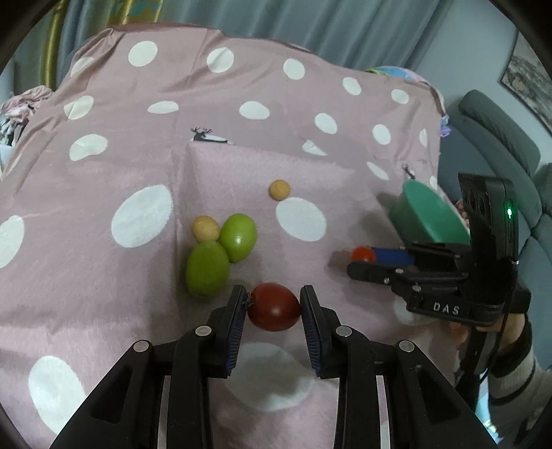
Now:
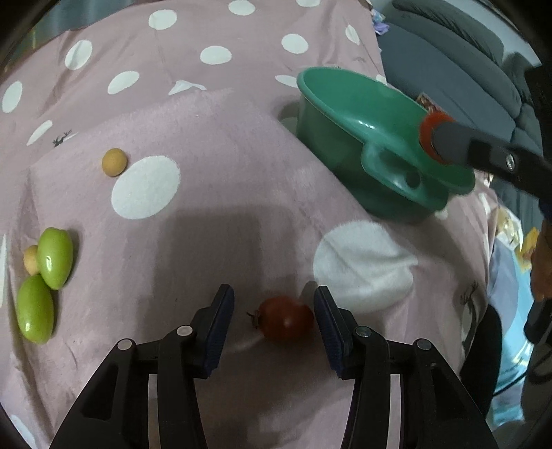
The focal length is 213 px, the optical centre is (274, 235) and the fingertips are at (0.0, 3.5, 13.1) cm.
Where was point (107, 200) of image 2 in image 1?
[273, 214]
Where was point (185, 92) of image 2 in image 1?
[325, 159]
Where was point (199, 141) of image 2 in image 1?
[335, 203]
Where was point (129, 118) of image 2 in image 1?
[290, 160]
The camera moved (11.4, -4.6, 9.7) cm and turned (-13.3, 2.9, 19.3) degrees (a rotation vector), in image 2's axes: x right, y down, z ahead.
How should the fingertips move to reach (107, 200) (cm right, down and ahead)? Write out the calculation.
Match in image 1: (273, 214)
Lens distortion: too large to triangulate
Depth ~ 14.2 cm
Right of the camera ~ -14.6 cm
Down from the camera ~ -3.1 cm
Offset = (right, down, depth) - fingertips = (-14.6, -3.1, 14.2) - (0.0, 3.5, 13.1) = (-14.6, -6.6, 1.1) cm
Would the fingertips close on that exact spot? no
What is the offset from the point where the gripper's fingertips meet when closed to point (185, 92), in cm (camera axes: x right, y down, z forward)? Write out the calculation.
Match in image 1: (325, 159)
Lens distortion: too large to triangulate
Depth ~ 19.3 cm
Right of the camera ~ -10.4 cm
Down from the camera ~ -16.8 cm
Offset = (right, down, depth) - fingertips = (-10.4, -16.8, 19.3) - (0.0, 3.5, 13.1) = (-10.4, -20.3, 6.2) cm
Would the fingertips close on that exact spot? no
